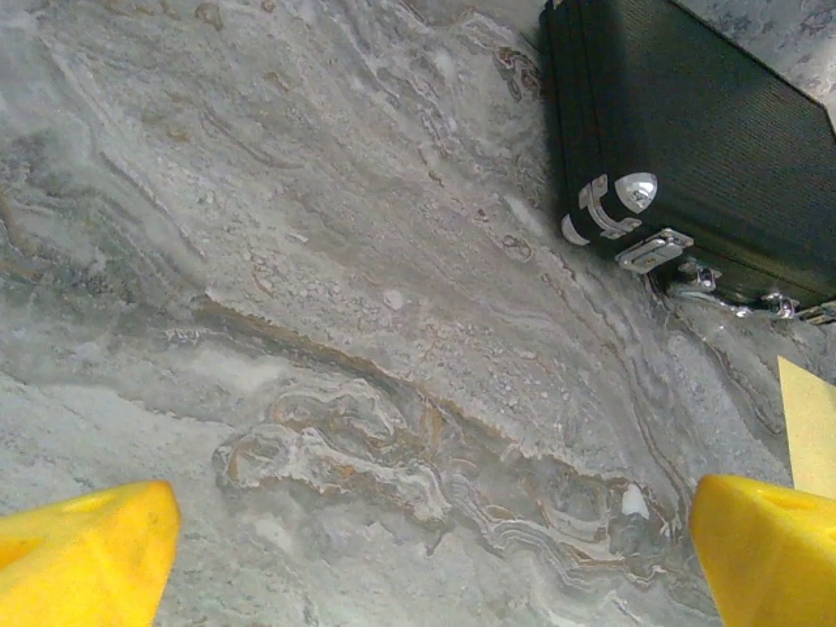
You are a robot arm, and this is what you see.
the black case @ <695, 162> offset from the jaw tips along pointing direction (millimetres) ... 247
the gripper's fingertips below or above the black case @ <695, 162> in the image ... below
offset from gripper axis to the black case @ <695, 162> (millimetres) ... right 158 / up 22
